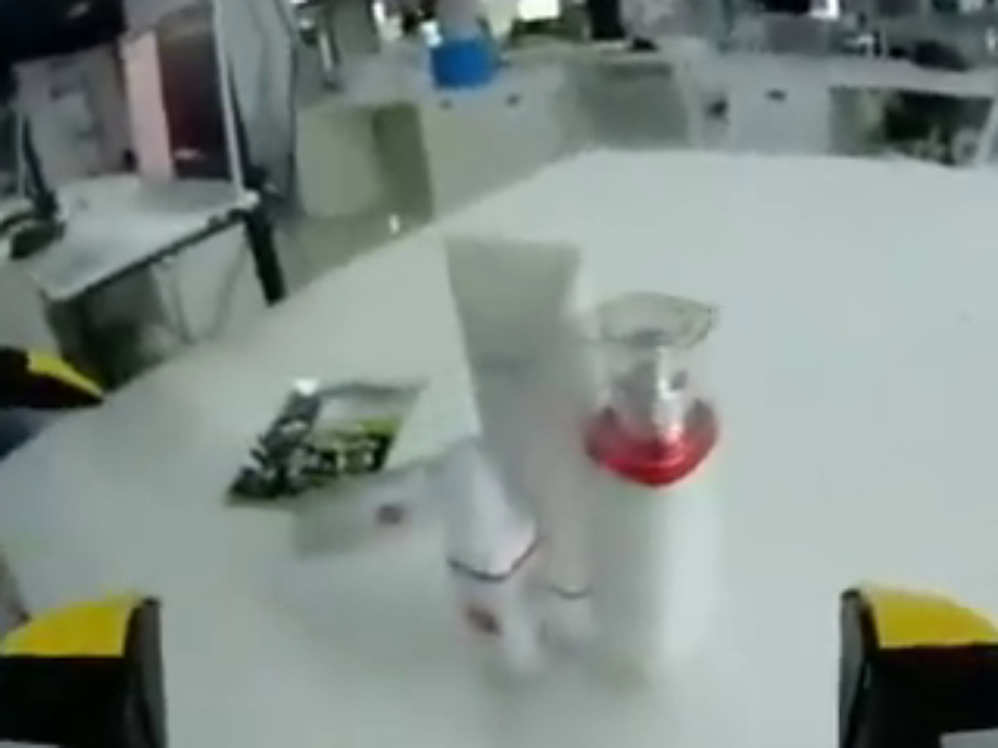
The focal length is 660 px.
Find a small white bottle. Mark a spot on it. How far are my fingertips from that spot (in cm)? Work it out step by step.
Where the fingertips would meet: at (554, 583), depth ≈ 12.8 cm
Small white bottle: at (494, 534), depth ≈ 22.2 cm
Forward = object depth − fingertip depth = 22.2 − 12.8 = 9.4 cm
Right of the fingertips ≈ -1.3 cm
Down from the fingertips ≈ 2.2 cm
Total distance = √(forward² + right² + down²) = √(9.4² + (-1.3)² + 2.2²) = 9.7 cm
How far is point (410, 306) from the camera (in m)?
0.69
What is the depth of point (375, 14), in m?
4.80
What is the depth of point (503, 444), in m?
0.25
